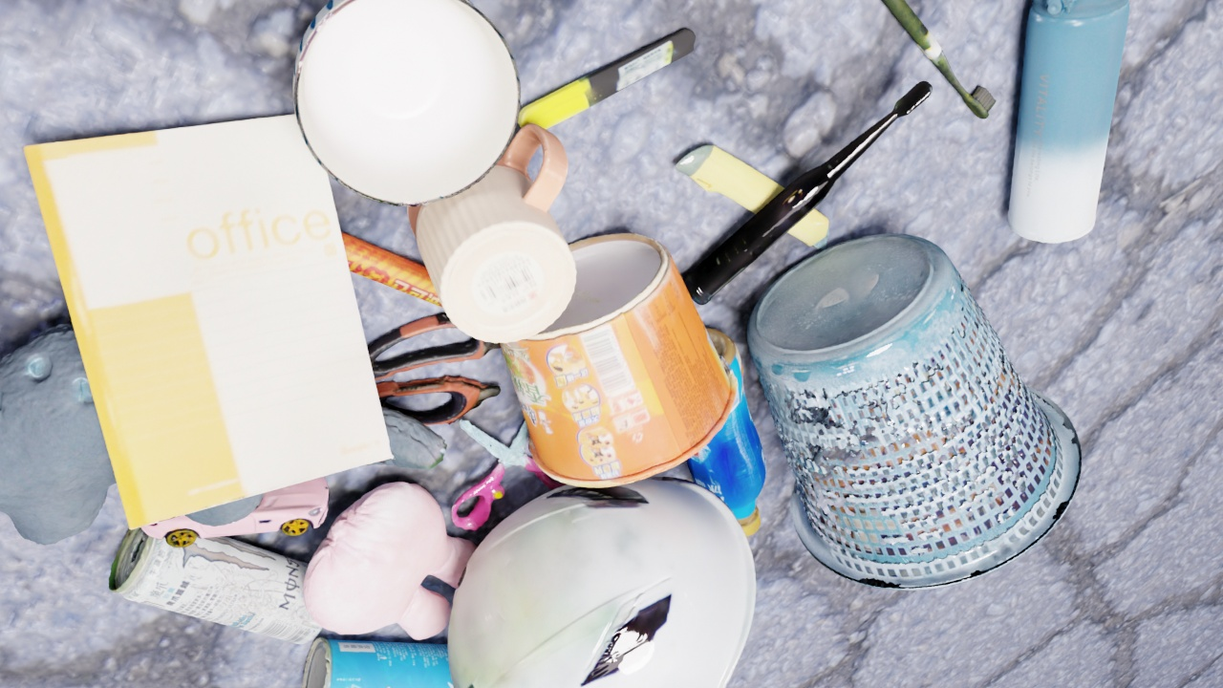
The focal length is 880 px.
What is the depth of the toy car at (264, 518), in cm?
60.0
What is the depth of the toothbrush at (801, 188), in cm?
61.1
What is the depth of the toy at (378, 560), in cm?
67.4
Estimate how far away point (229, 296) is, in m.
0.480
